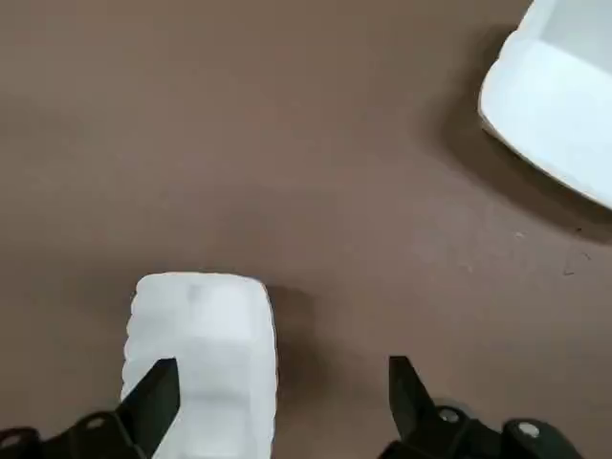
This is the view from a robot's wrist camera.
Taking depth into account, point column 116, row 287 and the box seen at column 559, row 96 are three hundred twenty-two millimetres apart.
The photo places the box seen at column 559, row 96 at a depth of two hundred thirty-seven millimetres.
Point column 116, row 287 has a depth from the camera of two hundred fifty-six millimetres.
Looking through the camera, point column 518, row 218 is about two hundred thirty-six millimetres away.
